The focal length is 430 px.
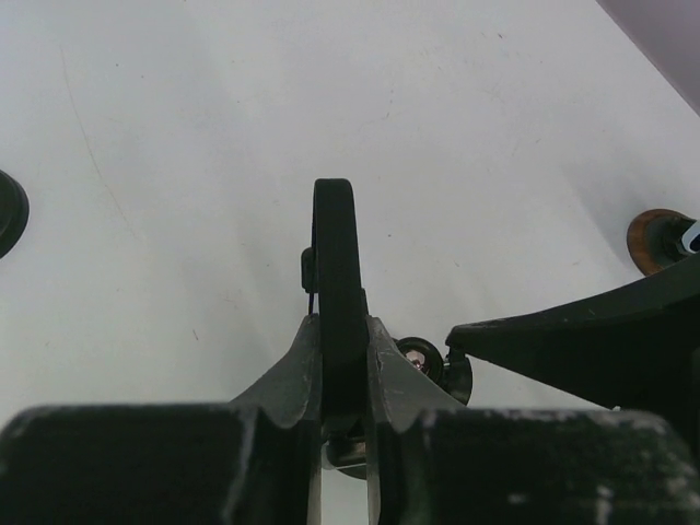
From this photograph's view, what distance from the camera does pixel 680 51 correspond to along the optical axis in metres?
0.570

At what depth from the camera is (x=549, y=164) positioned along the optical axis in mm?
469

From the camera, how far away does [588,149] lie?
0.482 meters

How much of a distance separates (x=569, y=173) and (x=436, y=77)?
0.615ft

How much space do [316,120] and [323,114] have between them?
12 millimetres

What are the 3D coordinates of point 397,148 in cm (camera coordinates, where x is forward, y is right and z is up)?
(45.8, 4.7, 12.6)

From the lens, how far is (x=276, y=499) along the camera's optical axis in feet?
0.132

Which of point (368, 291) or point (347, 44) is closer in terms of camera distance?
point (368, 291)

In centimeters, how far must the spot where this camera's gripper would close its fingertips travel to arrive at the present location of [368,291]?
24.5

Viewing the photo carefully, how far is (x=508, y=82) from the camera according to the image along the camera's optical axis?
509 mm

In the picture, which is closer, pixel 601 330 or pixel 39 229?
pixel 601 330

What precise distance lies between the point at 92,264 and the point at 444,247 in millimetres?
324

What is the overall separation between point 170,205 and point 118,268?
0.075 metres

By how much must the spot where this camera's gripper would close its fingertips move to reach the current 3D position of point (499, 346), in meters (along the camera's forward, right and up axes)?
(0.034, 0.064, -0.017)

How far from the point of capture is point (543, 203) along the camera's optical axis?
448 mm

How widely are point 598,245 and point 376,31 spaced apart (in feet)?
1.179

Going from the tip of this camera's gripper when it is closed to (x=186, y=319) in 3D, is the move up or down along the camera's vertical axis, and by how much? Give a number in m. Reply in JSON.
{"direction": "down", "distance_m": 0.029}

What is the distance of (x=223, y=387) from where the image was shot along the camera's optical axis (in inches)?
13.75

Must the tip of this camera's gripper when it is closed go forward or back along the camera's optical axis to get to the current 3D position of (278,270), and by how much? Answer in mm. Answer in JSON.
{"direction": "forward", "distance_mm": 243}

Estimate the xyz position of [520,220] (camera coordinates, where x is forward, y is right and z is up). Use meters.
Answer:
(0.437, 0.171, 0.047)

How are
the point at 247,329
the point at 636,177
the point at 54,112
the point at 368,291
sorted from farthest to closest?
1. the point at 636,177
2. the point at 54,112
3. the point at 368,291
4. the point at 247,329

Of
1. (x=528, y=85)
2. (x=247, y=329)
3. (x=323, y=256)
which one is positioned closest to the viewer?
(x=323, y=256)

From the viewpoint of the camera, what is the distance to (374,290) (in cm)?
39.4

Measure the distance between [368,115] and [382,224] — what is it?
0.136 m

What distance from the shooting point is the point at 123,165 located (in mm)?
419

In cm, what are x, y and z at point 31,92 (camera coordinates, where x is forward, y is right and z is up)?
(44.1, -33.6, 18.1)

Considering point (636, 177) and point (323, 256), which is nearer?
point (323, 256)
